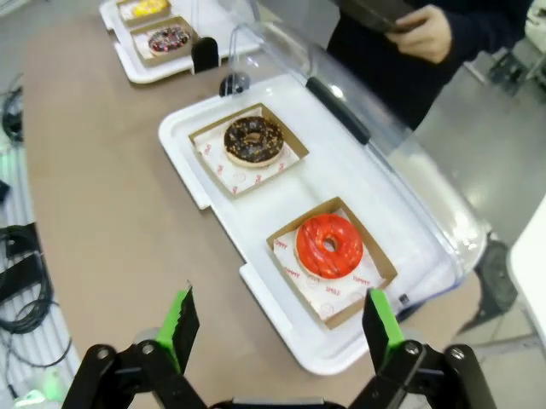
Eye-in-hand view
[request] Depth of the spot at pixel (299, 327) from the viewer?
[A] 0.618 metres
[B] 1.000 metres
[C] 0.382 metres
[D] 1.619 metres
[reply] C
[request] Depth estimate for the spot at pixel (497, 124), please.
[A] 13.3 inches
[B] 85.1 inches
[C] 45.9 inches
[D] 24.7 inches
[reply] B
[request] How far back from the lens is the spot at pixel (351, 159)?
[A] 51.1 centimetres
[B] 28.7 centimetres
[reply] A
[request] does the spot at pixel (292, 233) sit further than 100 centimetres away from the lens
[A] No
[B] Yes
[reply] A
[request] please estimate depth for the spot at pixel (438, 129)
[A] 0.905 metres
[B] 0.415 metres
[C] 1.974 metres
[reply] C
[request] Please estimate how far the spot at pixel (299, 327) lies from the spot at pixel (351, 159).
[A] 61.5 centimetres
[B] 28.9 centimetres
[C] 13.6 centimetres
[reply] B
